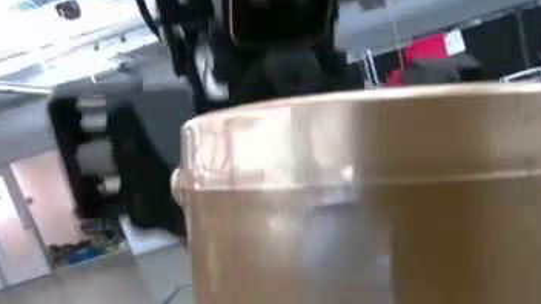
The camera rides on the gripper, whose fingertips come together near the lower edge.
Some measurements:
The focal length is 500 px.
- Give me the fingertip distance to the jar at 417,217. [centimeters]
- 5.7 cm
